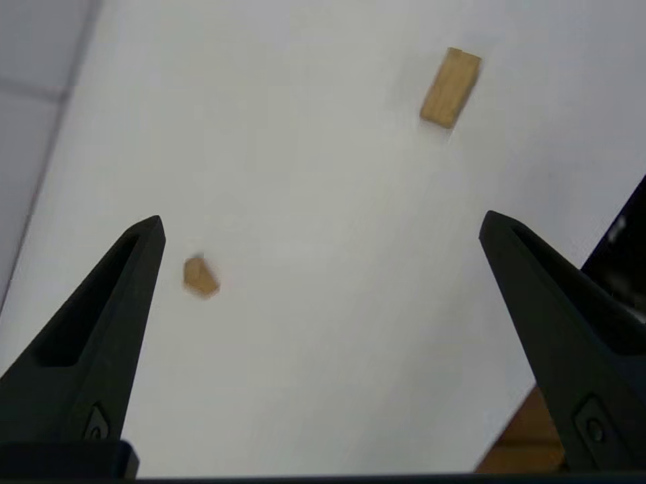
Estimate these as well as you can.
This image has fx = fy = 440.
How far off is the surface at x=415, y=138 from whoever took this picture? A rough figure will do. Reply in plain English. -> The surface at x=415, y=138 sits 42 cm from the camera.
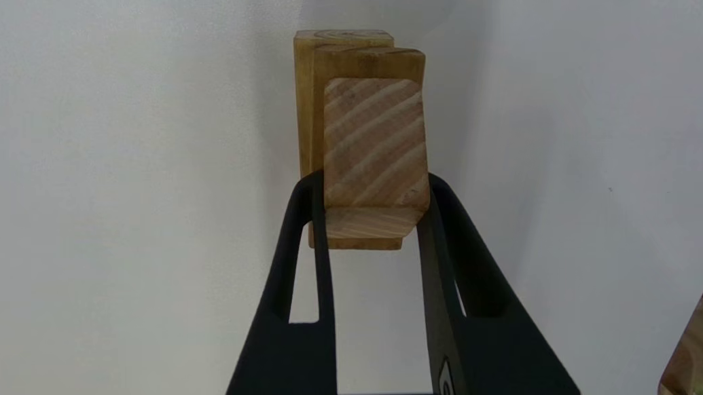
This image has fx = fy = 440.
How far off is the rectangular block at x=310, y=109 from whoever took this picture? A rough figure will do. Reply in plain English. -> The rectangular block at x=310, y=109 sits 12 cm from the camera.
